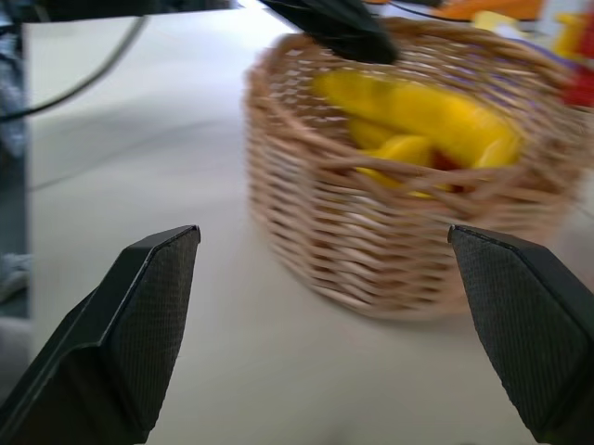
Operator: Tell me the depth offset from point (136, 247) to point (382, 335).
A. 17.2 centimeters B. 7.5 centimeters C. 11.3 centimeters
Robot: C
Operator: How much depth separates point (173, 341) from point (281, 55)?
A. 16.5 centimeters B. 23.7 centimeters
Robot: A
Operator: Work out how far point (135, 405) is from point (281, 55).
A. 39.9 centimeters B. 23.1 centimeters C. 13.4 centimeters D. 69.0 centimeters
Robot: B
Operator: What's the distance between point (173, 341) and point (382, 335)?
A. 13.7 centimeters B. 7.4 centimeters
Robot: A
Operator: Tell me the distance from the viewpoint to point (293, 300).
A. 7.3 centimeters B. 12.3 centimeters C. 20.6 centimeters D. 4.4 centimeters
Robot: C
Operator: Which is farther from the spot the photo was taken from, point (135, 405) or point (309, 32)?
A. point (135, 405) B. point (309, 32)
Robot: B
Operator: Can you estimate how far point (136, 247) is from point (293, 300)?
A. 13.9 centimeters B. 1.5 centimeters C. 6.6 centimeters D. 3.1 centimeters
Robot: A
